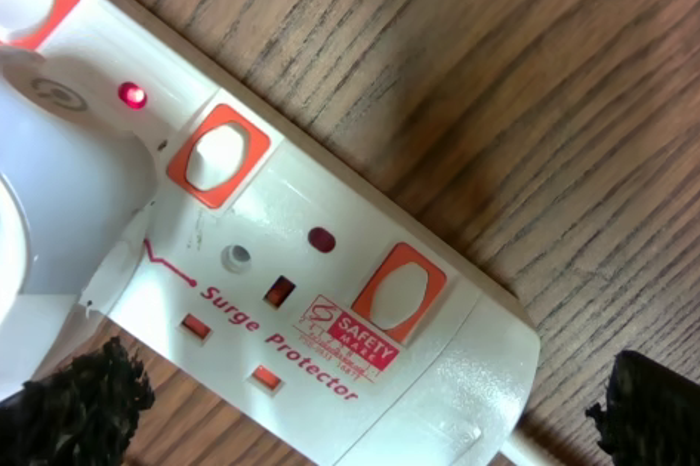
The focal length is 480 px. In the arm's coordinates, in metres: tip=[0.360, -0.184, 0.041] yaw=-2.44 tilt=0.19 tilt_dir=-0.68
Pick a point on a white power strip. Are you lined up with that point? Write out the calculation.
White power strip: pixel (298, 295)
Going straight down, the gripper lands at: (380, 316)
Error right in the picture ≈ -0.021 m
Error up in the picture ≈ 0.005 m
Picture right, in the arm's axes = (cos(yaw), sin(yaw)) = (cos(-2.44), sin(-2.44)) = (-0.764, -0.645)
Picture up, in the arm's axes = (-sin(yaw), cos(yaw)) = (0.645, -0.764)
Move = error right × picture right + error up × picture up = -0.021 × (-0.764, -0.645) + 0.005 × (0.645, -0.764) = (0.019, 0.010) m
Target = tip + move = (0.360, -0.184) + (0.019, 0.010) = (0.379, -0.174) m
Length of the move = √(0.019² + 0.010²) = 0.021 m
Lined up (within 0.02 m)? 0.021 ≥ 0.02, so no
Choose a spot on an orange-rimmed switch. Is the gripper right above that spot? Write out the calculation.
Orange-rimmed switch: pixel (403, 289)
Going straight down, the gripper lands at: (380, 316)
Error right in the picture ≈ 0.005 m
Error up in the picture ≈ 0.006 m
Picture right, in the arm's axes = (cos(yaw), sin(yaw)) = (cos(-2.44), sin(-2.44)) = (-0.764, -0.645)
Picture up, in the arm's axes = (-sin(yaw), cos(yaw)) = (0.645, -0.764)
Move = error right × picture right + error up × picture up = 0.005 × (-0.764, -0.645) + 0.006 × (0.645, -0.764) = (0.000, -0.008) m
Target = tip + move = (0.360, -0.184) + (0.000, -0.008) = (0.360, -0.192) m
Length of the move = √(0.000² + (-0.008)²) = 0.008 m
Lined up (within 0.02 m)? 0.008 < 0.02, so yes
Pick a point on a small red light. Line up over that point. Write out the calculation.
Small red light: pixel (133, 95)
Going straight down, the gripper lands at: (380, 316)
Error right in the picture ≈ -0.058 m
Error up in the picture ≈ 0.053 m
Picture right, in the arm's axes = (cos(yaw), sin(yaw)) = (cos(-2.44), sin(-2.44)) = (-0.764, -0.645)
Picture up, in the arm's axes = (-sin(yaw), cos(yaw)) = (0.645, -0.764)
Move = error right × picture right + error up × picture up = -0.058 × (-0.764, -0.645) + 0.053 × (0.645, -0.764) = (0.078, -0.003) m
Target = tip + move = (0.360, -0.184) + (0.078, -0.003) = (0.438, -0.187) m
Length of the move = √(0.078² + (-0.003)²) = 0.078 m
Lined up before moving (within 0.02 m)? 0.078 ≥ 0.02, so no
